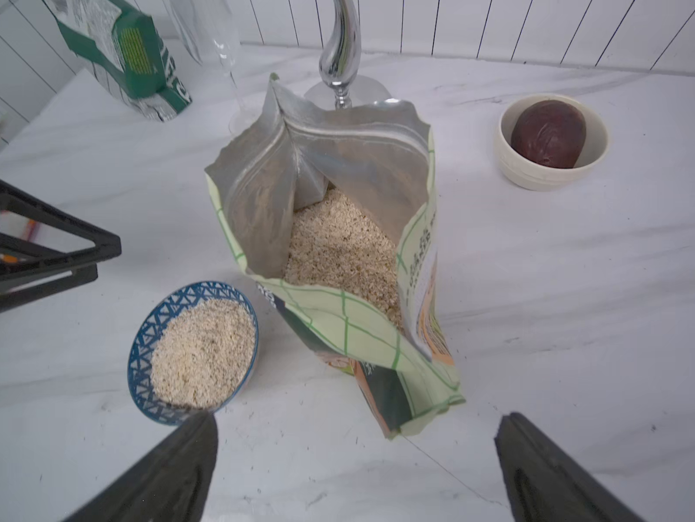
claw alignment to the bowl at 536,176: Right: 19.3 centimeters, up: 2.2 centimeters.
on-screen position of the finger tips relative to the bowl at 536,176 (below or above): Below.
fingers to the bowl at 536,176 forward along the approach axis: 26.5 centimeters.
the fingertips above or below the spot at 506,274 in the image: Below.
